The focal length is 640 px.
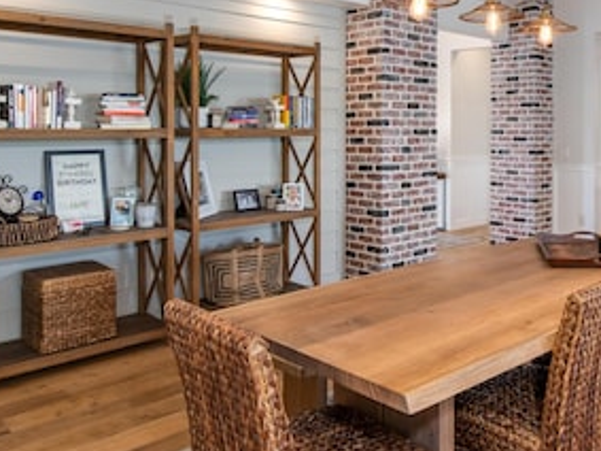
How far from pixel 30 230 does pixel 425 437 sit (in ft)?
8.42

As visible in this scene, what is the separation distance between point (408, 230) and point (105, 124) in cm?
228

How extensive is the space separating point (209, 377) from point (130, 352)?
2.61 m

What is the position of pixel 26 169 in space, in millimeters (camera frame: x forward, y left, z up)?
(3968, 1446, 339)

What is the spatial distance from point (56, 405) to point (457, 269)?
1.98m

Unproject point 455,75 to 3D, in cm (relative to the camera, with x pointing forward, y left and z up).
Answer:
(807, -201, 195)

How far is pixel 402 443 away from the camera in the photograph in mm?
1817

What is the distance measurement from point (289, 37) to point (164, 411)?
8.89 ft

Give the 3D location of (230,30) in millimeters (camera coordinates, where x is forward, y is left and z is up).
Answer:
(4484, 458, 1333)

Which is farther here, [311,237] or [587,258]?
[311,237]

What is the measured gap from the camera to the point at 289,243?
16.4ft

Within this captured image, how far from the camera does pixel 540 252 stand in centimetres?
288

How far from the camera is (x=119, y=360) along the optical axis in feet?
13.0

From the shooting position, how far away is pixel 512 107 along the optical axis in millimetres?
6247

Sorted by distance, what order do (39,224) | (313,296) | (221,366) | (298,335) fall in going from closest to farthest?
1. (221,366)
2. (298,335)
3. (313,296)
4. (39,224)

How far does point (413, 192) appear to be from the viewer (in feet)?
16.4

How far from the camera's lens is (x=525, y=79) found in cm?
611

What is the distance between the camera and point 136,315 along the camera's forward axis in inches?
174

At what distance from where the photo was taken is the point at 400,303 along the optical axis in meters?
2.20

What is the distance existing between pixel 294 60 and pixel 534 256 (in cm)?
269

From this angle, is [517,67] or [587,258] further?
[517,67]

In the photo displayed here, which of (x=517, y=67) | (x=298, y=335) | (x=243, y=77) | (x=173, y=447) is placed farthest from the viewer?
(x=517, y=67)

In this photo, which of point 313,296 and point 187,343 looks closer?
point 187,343
